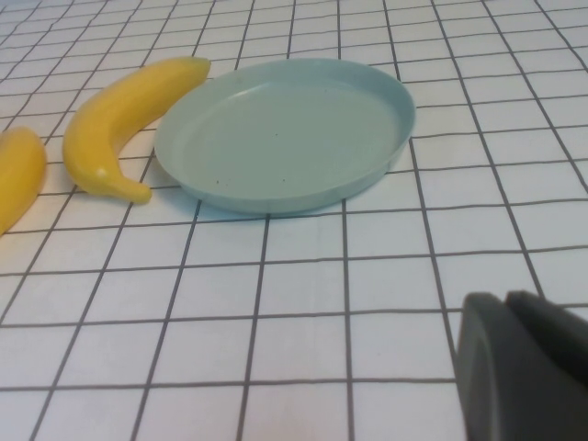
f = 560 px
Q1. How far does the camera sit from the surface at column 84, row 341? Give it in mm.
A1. 294

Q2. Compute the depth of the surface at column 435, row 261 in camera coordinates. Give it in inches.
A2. 12.0

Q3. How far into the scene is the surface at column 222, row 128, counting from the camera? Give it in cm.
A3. 42.9

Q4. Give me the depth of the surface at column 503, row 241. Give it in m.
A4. 0.310

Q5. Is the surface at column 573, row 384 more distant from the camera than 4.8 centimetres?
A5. Yes

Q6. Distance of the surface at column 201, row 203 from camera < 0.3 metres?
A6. No

